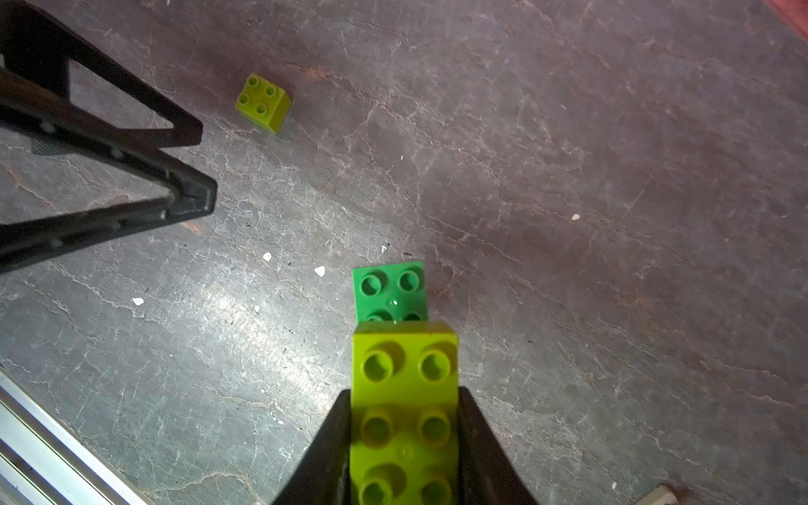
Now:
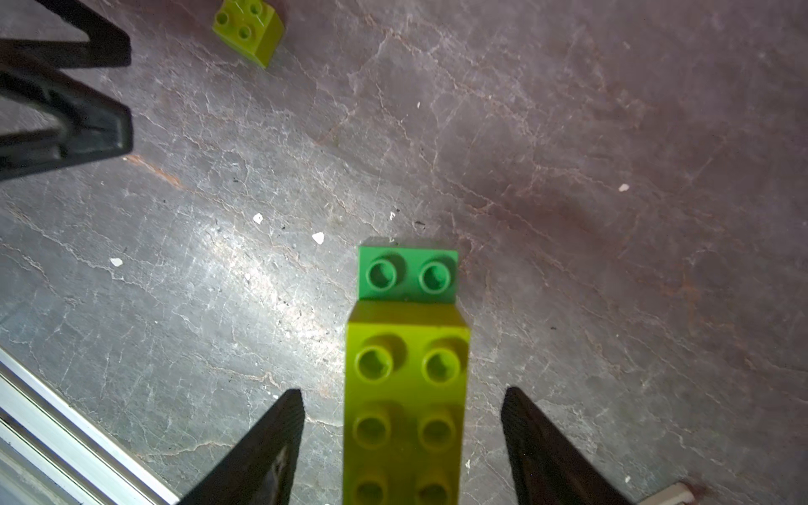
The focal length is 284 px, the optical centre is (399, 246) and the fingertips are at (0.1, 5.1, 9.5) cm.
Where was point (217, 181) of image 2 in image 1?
[232, 226]
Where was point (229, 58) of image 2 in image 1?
[246, 127]
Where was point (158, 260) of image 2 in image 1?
[176, 297]
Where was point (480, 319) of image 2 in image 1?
[465, 337]
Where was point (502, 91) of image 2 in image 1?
[469, 145]
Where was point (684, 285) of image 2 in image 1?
[637, 297]
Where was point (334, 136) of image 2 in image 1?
[333, 185]
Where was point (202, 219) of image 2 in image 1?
[217, 259]
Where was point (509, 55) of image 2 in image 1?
[472, 117]
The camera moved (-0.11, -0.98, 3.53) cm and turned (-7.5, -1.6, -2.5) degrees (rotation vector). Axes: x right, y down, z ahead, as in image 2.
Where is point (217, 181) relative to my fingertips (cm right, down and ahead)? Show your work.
Same point in image 1: (232, 226)
Lens distortion: small
Corrected for the turn = (232, 226) rotated by (7.5, 1.6, 2.5) degrees = (241, 182)
Disparity in x = 241 - 217 = 24 px
Pixels from centre = 241 - 399 = -158 px
Depth = (focal length * move right - pixels from centre * move ahead) / disparity = (284 * (-0.11) - (-158) * 3.53) / 24 = (-31.24 - (-557.74)) / 24 = 526.5 / 24 = 21.9 cm
Right of the camera ~ -14.1 cm
Down from the camera ~ -4.7 cm
From the fingertips = (right, down, depth) - fingertips = (-14.1, -4.7, 21.9) - (0.1, 5.1, 9.5) = (-14.2, -9.8, 12.4) cm
Would closing now pinch that exact spot? no
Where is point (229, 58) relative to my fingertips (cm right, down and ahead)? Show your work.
Same point in image 1: (246, 127)
Lens distortion: small
Corrected for the turn = (246, 127) rotated by (7.5, 1.6, 2.5) degrees = (252, 76)
Disparity in x = 252 - 229 = 23 px
Pixels from centre = 252 - 399 = -147 px
Depth = (focal length * move right - pixels from centre * move ahead) / disparity = (284 * (-0.11) - (-147) * 3.53) / 23 = (-31.24 - (-518.91)) / 23 = 487.67 / 23 = 21.2 cm
Right of the camera ~ -12.8 cm
Down from the camera ~ -13.1 cm
From the fingertips = (right, down, depth) - fingertips = (-12.8, -13.1, 21.2) - (0.1, 5.1, 9.5) = (-12.9, -18.2, 11.7) cm
Would closing now pinch that exact spot? no
